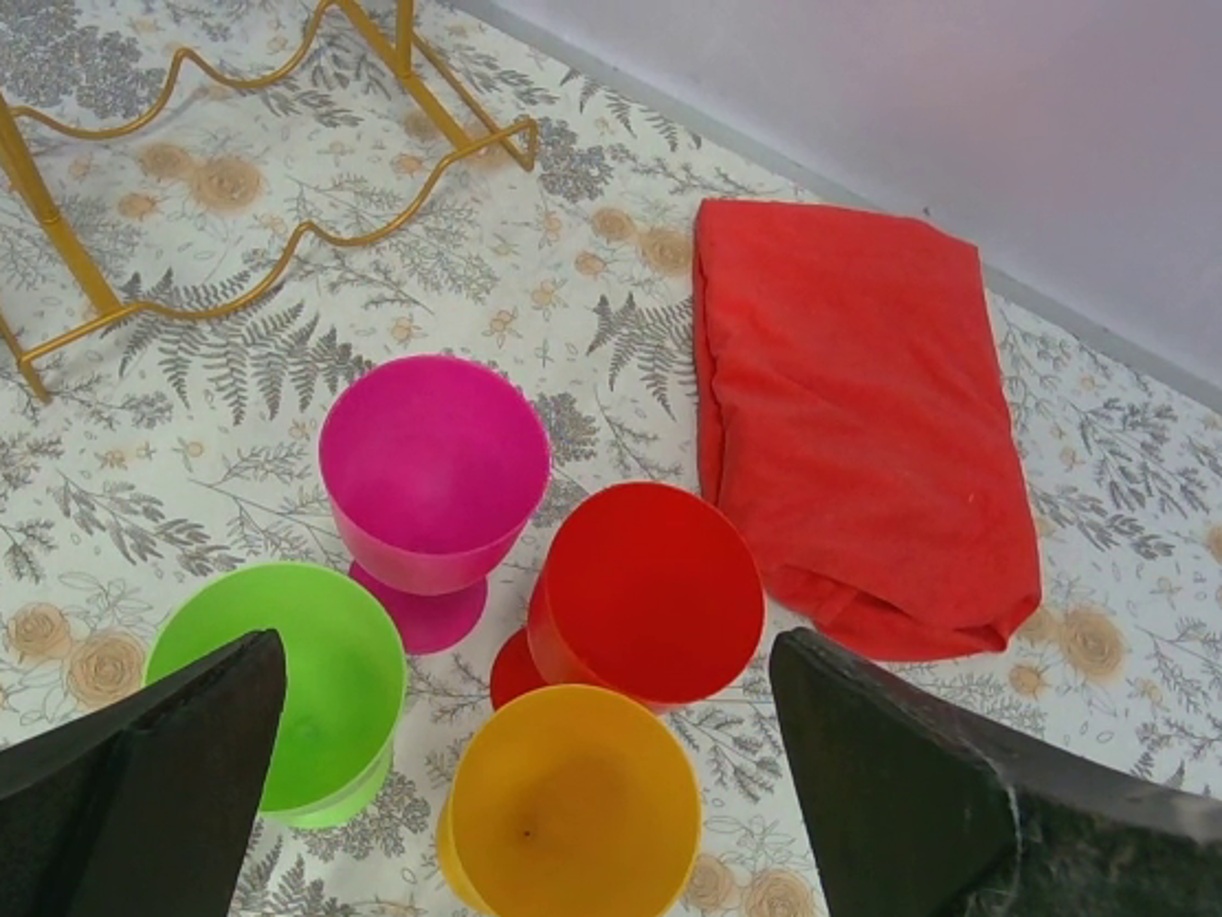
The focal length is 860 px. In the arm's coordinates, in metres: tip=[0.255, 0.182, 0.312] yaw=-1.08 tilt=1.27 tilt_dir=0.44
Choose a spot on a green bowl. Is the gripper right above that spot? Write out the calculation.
Green bowl: pixel (346, 665)
Where the gripper would land: (468, 760)
Offset right in the picture ≈ -0.045 m
Offset up in the picture ≈ 0.041 m
Picture right, in the arm's axes = (cos(yaw), sin(yaw)) = (cos(-1.08), sin(-1.08)) = (0.471, -0.882)
Picture up, in the arm's axes = (-sin(yaw), cos(yaw)) = (0.882, 0.471)
Move = offset right · picture right + offset up · picture up = -0.045 · (0.471, -0.882) + 0.041 · (0.882, 0.471) = (0.015, 0.059) m
Goal = tip + move = (0.255, 0.182) + (0.015, 0.059) = (0.270, 0.241) m
Length of the move = √(0.015² + 0.059²) = 0.061 m
Lined up (within 0.02 m)? 0.061 ≥ 0.02, so no
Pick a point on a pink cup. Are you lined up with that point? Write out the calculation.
Pink cup: pixel (434, 451)
Where the gripper would land: (468, 760)
Offset right in the picture ≈ -0.016 m
Offset up in the picture ≈ 0.138 m
Picture right, in the arm's axes = (cos(yaw), sin(yaw)) = (cos(-1.08), sin(-1.08)) = (0.471, -0.882)
Picture up, in the arm's axes = (-sin(yaw), cos(yaw)) = (0.882, 0.471)
Move = offset right · picture right + offset up · picture up = -0.016 · (0.471, -0.882) + 0.138 · (0.882, 0.471) = (0.114, 0.079) m
Goal = tip + move = (0.255, 0.182) + (0.114, 0.079) = (0.369, 0.261) m
Length of the move = √(0.114² + 0.079²) = 0.139 m
Lined up (within 0.02 m)? 0.139 ≥ 0.02, so no
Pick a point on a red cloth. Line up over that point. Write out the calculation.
Red cloth: pixel (856, 445)
Where the gripper would land: (468, 760)
Offset right in the picture ≈ 0.230 m
Offset up in the picture ≈ 0.203 m
Picture right, in the arm's axes = (cos(yaw), sin(yaw)) = (cos(-1.08), sin(-1.08)) = (0.471, -0.882)
Picture up, in the arm's axes = (-sin(yaw), cos(yaw)) = (0.882, 0.471)
Move = offset right · picture right + offset up · picture up = 0.230 · (0.471, -0.882) + 0.203 · (0.882, 0.471) = (0.287, -0.107) m
Goal = tip + move = (0.255, 0.182) + (0.287, -0.107) = (0.542, 0.075) m
Length of the move = √(0.287² + (-0.107)²) = 0.306 m
Lined up before moving (within 0.02 m)? 0.306 ≥ 0.02, so no
